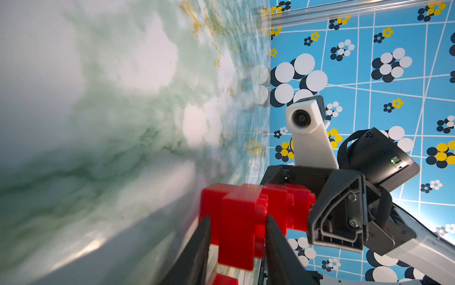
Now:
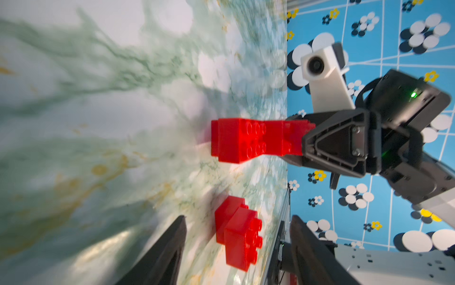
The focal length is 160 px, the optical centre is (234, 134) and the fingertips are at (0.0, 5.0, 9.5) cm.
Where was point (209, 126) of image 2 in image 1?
[197, 200]
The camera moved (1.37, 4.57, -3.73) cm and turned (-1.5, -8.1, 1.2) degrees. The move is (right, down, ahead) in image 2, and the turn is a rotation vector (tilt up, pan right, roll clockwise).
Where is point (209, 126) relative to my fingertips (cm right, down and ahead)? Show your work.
Same point in image 1: (197, 200)
Lens distortion: small
Without the rotation = (197, 200) rotated by (1.5, 8.1, -1.2) degrees = (222, 194)
Shift in y = 194 − 126 = 68 px
Pixels from centre = 194 − 134 = 60 px
Depth = (focal length × move down − pixels from centre × move ahead) / shift = (160 × 4.57 − 60 × (-3.73)) / 68 = (731.2 − (-223.8)) / 68 = 955 / 68 = 14.0 cm
Right of the camera = (x − centre x) × depth / focal length = (209 − 234) × 14.0 / 160 = -2.2 cm
Down from the camera = (y − centre y) × depth / focal length = (126 − 134) × 14.0 / 160 = -0.7 cm
From the fingertips = (right, down, depth) − fingertips = (-2.2, -0.7, 14.0) − (0.0, 5.0, 9.5) = (-2.2, -5.7, 4.5) cm
Between the fingers? no
